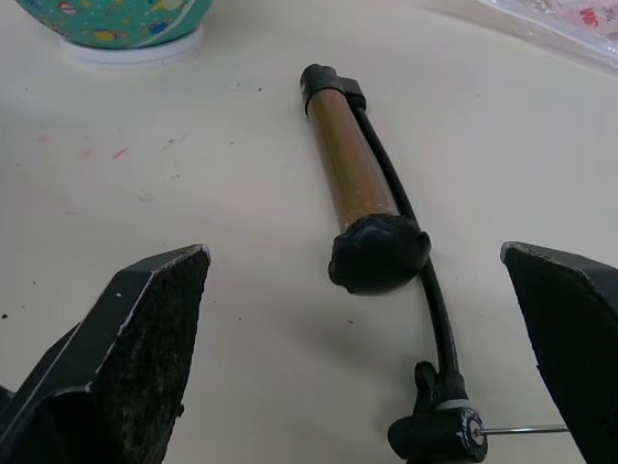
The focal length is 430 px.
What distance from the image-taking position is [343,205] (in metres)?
0.21

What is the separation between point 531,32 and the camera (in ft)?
1.35

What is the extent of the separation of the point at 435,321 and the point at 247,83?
0.25 meters

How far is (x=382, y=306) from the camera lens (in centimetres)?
19.7

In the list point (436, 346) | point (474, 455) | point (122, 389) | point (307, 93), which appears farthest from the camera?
point (307, 93)

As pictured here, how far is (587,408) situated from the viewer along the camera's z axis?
7.1cm

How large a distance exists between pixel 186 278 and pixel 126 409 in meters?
0.03

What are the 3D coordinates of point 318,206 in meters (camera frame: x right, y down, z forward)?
(0.005, -0.014, 0.245)

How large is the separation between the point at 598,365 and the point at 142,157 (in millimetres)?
266

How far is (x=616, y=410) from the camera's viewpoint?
0.06 meters

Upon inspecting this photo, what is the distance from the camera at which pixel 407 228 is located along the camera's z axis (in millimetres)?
185

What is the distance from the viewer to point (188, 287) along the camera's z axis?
9.0 cm

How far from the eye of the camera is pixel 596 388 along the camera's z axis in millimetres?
68

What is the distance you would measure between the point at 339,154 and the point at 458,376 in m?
0.13

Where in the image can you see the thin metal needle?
(523, 430)

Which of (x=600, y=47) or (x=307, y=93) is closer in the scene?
(x=307, y=93)

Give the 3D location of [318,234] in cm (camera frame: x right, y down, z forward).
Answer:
(0.5, 0.1, 23.1)

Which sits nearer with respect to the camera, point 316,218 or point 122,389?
point 122,389
